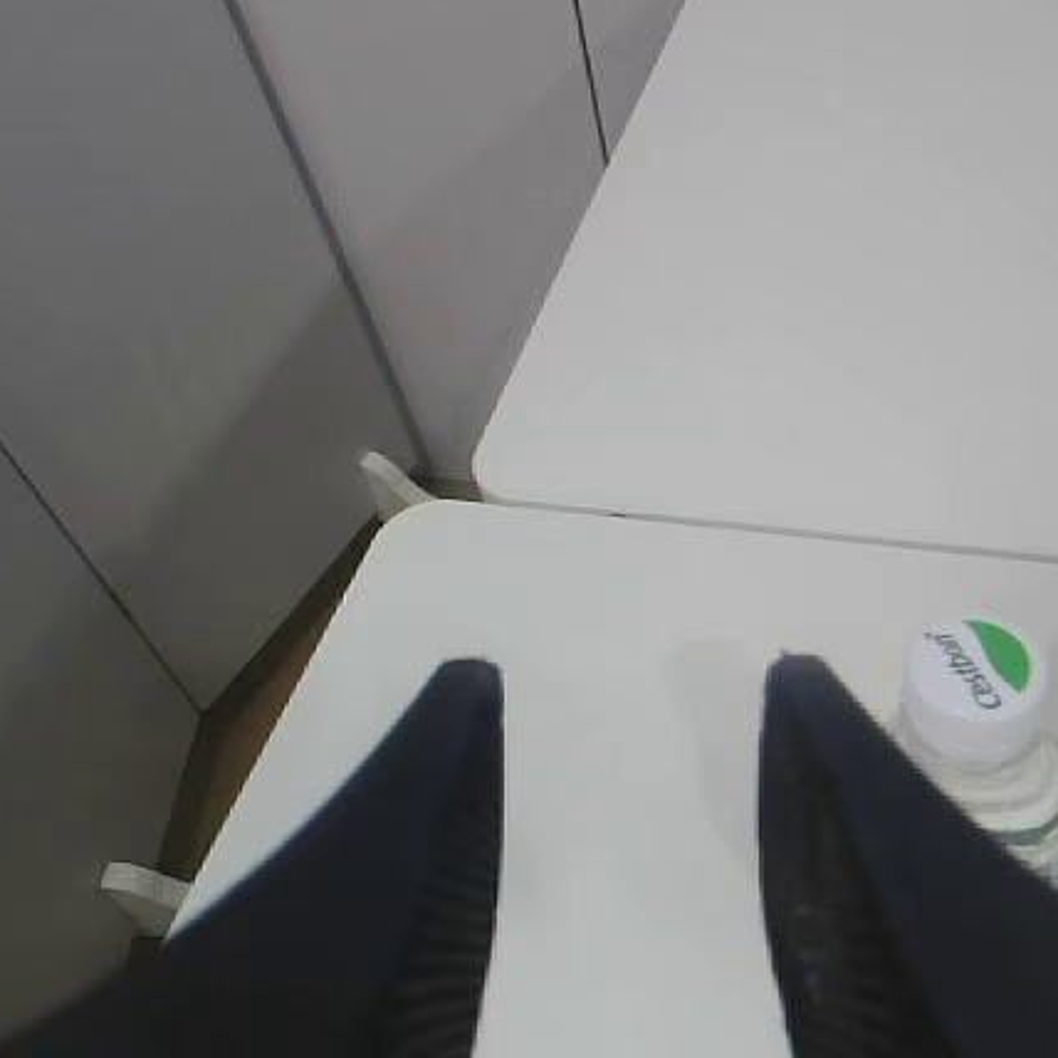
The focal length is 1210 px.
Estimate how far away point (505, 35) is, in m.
1.103
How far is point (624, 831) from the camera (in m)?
0.454
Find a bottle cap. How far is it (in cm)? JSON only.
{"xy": [977, 676], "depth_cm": 27.5}
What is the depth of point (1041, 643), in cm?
48.2
